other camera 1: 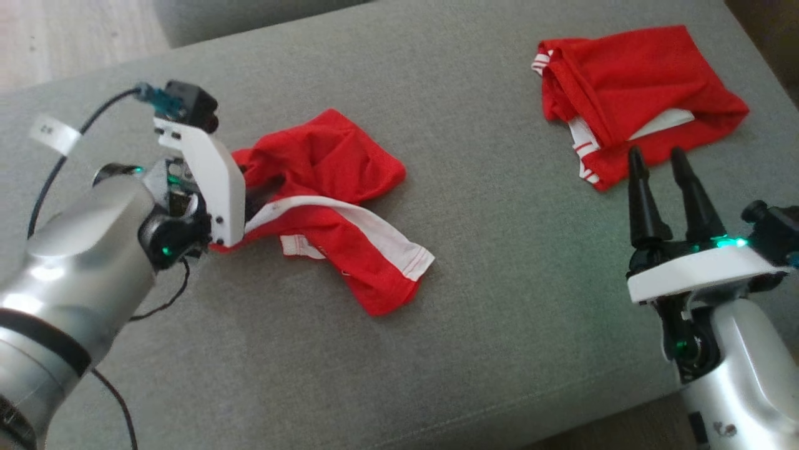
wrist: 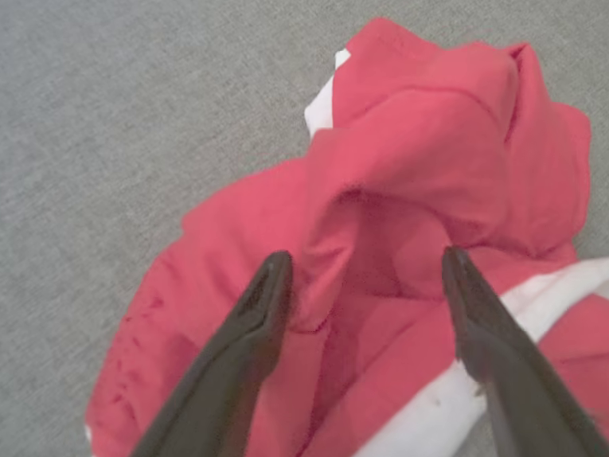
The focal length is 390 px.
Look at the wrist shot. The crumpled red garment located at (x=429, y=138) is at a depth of 8.3 centimetres.
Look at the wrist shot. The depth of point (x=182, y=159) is 17.0 centimetres.
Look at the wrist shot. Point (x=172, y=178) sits 16.8 centimetres from the camera.
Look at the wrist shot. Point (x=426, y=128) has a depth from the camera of 8.3 centimetres.
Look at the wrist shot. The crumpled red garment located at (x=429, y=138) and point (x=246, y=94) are 11.7 centimetres apart.
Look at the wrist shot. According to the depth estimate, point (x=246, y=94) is 17.9 centimetres from the camera.
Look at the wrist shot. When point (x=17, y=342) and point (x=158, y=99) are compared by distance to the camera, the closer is point (x=17, y=342).
